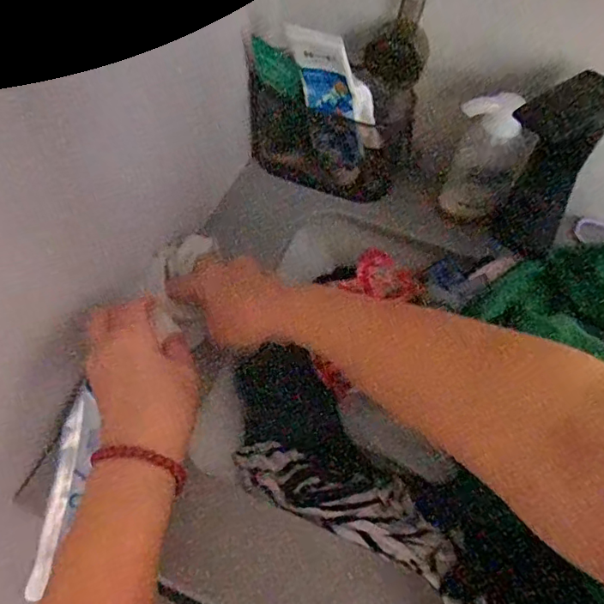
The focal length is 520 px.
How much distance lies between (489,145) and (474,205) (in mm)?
57

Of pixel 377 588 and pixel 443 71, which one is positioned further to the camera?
pixel 443 71

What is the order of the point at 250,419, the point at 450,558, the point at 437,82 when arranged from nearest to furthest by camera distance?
1. the point at 450,558
2. the point at 250,419
3. the point at 437,82

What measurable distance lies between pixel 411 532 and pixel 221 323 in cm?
23.2

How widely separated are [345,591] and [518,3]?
0.47 m

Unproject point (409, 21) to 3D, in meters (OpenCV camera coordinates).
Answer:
(0.099, -0.257, 0.478)

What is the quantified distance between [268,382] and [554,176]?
306 mm

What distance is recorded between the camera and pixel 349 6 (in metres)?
0.50

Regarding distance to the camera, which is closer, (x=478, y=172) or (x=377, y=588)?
(x=377, y=588)

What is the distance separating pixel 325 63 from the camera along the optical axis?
1.454 feet

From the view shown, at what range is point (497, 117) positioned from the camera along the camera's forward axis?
472 mm

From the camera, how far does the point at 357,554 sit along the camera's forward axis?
38.1 cm

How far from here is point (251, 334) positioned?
18.65 inches

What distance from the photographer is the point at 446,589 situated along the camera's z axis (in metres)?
0.36

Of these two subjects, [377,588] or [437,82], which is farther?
[437,82]

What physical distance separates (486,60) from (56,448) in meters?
0.48

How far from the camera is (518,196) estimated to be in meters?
0.48

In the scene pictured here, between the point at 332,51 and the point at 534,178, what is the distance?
0.21 m

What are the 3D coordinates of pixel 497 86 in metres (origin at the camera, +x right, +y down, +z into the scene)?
(0.175, -0.194, 0.469)

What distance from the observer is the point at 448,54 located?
48.4 centimetres

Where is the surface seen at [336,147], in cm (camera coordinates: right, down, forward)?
(3.6, -16.1, 54.1)

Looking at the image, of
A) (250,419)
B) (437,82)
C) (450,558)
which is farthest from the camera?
(437,82)

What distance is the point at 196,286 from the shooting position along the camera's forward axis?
46.9 centimetres
